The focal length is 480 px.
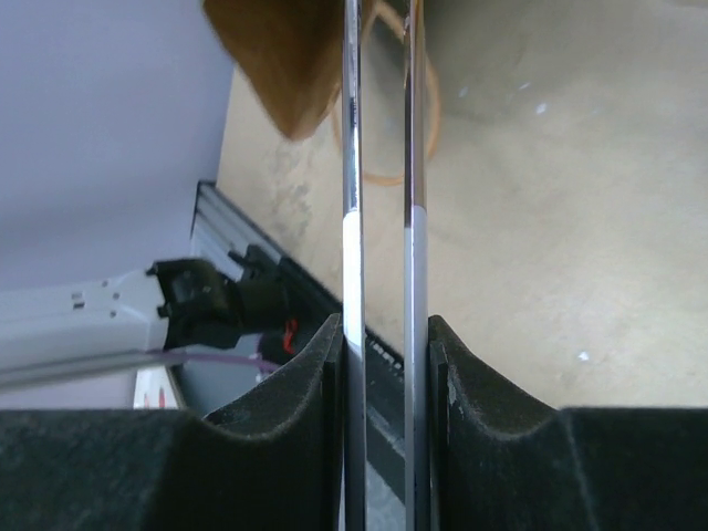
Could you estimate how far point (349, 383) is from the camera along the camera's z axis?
0.115 metres

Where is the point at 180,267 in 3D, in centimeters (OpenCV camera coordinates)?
(-16.9, 0.2, 48.3)

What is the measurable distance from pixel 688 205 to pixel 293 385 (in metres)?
0.251

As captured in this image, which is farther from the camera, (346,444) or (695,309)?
(695,309)

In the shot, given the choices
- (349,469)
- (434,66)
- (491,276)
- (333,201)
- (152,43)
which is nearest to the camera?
(349,469)

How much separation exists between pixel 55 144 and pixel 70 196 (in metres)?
0.071

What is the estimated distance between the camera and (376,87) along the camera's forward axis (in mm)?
438

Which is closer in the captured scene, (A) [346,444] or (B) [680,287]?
(A) [346,444]

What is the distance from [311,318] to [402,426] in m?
0.161

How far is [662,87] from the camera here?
250mm

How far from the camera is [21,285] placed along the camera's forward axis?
2.268ft

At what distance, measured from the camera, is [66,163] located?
25.63 inches

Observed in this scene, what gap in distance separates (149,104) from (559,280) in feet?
1.957

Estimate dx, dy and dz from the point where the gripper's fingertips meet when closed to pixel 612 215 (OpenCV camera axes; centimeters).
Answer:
(14.5, -4.8, 12.6)

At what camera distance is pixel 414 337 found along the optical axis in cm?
11.6

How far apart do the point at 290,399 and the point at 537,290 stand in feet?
0.892

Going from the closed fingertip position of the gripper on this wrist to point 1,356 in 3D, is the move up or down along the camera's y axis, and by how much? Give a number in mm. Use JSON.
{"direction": "down", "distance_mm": 54}

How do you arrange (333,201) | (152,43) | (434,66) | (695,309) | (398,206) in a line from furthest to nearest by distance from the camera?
(152,43)
(333,201)
(398,206)
(434,66)
(695,309)

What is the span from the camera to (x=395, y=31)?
41.2 cm

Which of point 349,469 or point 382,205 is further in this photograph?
point 382,205

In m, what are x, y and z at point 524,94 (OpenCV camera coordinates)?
(0.117, -0.117, 0.319)

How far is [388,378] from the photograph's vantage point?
0.438m

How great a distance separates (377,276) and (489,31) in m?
0.223

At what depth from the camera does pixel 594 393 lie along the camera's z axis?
288mm

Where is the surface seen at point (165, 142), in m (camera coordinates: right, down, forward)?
(-0.268, -0.176, 0.706)

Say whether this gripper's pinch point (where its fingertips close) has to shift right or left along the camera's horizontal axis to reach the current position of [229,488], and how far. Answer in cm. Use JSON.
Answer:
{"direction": "left", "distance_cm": 2.3}

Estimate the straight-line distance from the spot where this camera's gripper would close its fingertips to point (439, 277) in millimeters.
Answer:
245
